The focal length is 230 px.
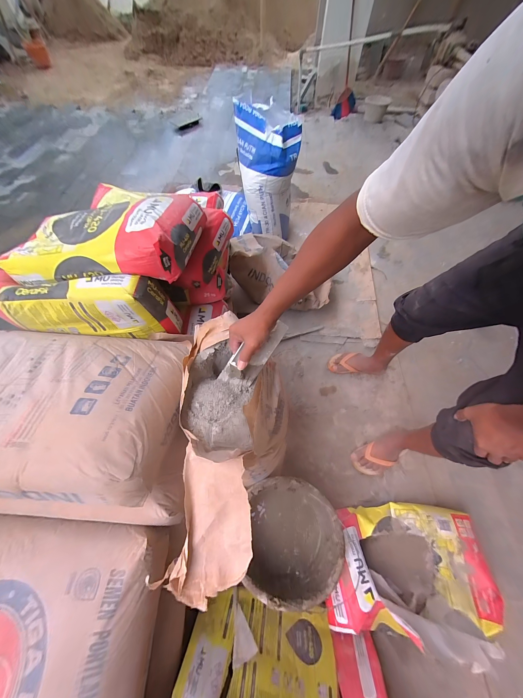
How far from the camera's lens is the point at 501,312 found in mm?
475

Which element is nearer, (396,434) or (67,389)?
(67,389)

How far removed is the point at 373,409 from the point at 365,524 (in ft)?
1.341

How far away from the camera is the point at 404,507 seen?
2.373 ft

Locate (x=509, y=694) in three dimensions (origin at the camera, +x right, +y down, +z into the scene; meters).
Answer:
(0.657, 0.913, 0.608)

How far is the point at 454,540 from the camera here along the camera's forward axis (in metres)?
0.663

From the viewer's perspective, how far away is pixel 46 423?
39.7 cm

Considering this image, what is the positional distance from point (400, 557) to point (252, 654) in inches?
18.69

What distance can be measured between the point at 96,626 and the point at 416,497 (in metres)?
0.901

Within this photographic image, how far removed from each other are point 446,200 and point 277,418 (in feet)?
1.620

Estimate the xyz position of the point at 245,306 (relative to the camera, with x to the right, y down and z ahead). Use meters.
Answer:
(-0.077, -0.208, 1.123)

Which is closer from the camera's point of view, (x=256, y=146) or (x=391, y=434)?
(x=391, y=434)

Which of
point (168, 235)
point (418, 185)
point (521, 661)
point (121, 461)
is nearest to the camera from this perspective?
point (418, 185)

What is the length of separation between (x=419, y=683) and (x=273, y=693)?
42.3cm

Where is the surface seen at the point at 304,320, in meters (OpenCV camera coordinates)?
(0.205, -0.135, 1.107)

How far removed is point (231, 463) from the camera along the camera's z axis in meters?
0.337

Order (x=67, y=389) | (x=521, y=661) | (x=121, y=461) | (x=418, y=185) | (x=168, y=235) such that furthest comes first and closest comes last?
(x=521, y=661), (x=168, y=235), (x=67, y=389), (x=121, y=461), (x=418, y=185)

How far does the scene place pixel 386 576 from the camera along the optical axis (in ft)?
2.195

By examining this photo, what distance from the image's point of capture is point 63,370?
0.479 m

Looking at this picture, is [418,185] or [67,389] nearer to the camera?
[418,185]

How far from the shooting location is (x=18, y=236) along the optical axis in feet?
4.847

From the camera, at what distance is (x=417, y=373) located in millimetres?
1033

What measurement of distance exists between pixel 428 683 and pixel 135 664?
2.550ft
